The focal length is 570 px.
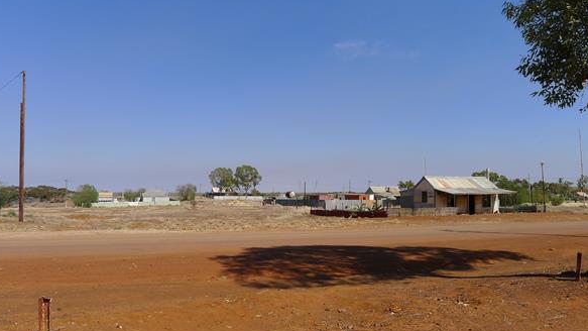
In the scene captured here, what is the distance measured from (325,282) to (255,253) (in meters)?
4.87

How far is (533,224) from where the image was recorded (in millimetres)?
37065

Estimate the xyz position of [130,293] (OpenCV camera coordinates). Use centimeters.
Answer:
(-335, 262, 1164)

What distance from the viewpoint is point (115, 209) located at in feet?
247

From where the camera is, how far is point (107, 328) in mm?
7023

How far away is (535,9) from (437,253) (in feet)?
30.5

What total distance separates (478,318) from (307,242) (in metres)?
15.2

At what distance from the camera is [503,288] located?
10.00 metres

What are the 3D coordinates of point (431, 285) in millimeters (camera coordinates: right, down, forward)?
(2703, 2356, 11186)

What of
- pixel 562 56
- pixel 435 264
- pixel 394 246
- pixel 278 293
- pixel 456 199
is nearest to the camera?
pixel 278 293

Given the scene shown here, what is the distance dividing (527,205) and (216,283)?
185ft

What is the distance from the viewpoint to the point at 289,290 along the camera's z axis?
1138 centimetres

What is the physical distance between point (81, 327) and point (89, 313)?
3.12ft

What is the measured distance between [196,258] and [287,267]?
2.84 metres

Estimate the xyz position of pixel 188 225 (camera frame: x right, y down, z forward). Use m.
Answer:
(-6.62, 3.75, 35.48)

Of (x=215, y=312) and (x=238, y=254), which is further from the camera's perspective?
(x=238, y=254)

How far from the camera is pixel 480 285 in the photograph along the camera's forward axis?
1048 cm

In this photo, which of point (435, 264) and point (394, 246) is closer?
point (435, 264)

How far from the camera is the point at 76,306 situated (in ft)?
32.6

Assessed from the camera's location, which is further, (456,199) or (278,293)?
(456,199)

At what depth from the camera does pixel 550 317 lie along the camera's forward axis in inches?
313

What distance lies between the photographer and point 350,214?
4525 cm

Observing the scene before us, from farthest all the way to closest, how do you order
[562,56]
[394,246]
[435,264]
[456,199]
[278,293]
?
1. [456,199]
2. [394,246]
3. [435,264]
4. [562,56]
5. [278,293]
